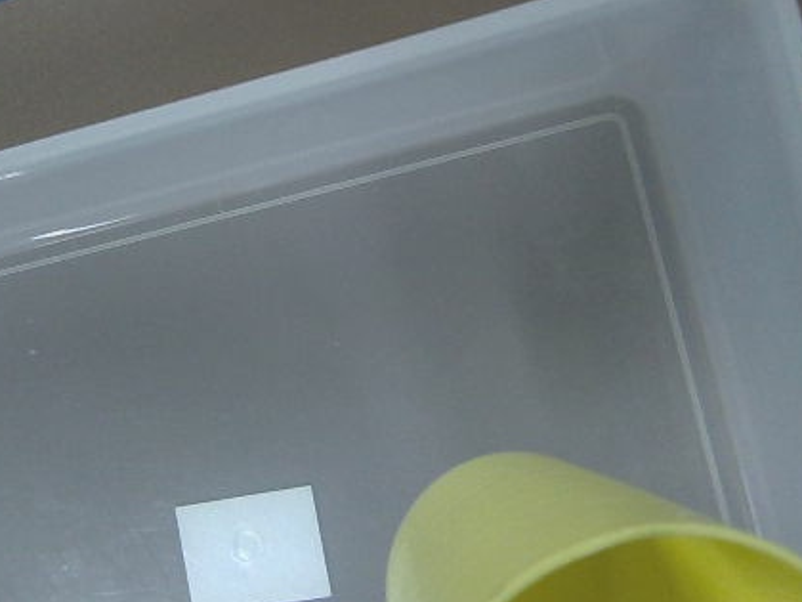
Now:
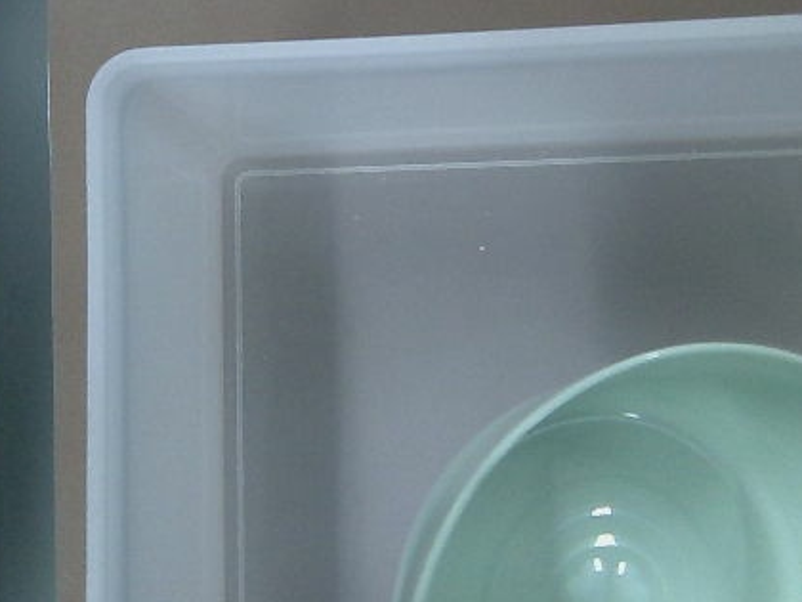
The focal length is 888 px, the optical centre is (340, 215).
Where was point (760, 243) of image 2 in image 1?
[310, 295]
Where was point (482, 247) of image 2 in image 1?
[35, 356]
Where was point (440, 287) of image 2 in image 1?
[1, 407]
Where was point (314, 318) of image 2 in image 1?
out of view
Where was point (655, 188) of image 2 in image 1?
[195, 258]
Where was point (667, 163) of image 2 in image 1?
[202, 229]
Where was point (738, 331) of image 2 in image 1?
[303, 394]
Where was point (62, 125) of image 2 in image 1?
out of view
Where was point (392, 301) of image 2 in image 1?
out of view
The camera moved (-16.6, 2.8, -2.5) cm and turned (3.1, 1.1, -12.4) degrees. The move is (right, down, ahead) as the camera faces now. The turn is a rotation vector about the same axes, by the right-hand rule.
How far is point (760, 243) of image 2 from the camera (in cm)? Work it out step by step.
In image 1: (310, 295)
Lens distortion: small
With the camera's turn undone = (310, 295) rotated by (-3.1, -1.1, 12.4) degrees = (271, 333)
Parallax in x = 271 - 760 = -489 px
Pixels from centre = 271 - 340 = -69 px
Depth = (focal length * move right - pixels from centre * move ahead) / parallax = (888 * (-16.6) - (-69) * (-2.5)) / (-489) = (-14740.8 - 172.5) / (-489) = -14913.3 / (-489) = 30.5 cm
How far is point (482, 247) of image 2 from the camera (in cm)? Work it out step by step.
In image 1: (35, 356)
Lens distortion: small
With the camera's turn undone = (35, 356) rotated by (-3.1, -1.1, 12.4) degrees = (-15, 334)
Parallax in x = -15 - 482 = -497 px
Pixels from centre = -15 - 340 = -355 px
Depth = (focal length * move right - pixels from centre * move ahead) / parallax = (888 * (-16.6) - (-355) * (-2.5)) / (-497) = (-14740.8 - 887.5) / (-497) = -15628.3 / (-497) = 31.4 cm
